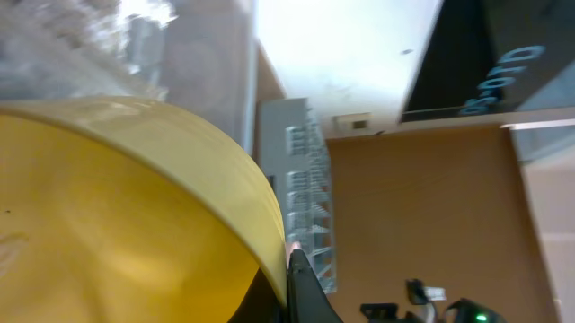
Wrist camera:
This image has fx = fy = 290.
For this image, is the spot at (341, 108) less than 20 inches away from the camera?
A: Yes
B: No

B

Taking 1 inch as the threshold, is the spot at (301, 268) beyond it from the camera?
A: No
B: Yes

B

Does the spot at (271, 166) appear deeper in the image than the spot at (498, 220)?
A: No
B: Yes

A

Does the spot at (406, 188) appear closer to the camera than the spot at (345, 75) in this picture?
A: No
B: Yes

A

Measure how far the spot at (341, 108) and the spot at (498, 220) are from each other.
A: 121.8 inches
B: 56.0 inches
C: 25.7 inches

C

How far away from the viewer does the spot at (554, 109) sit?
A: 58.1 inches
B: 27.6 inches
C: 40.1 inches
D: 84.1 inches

C

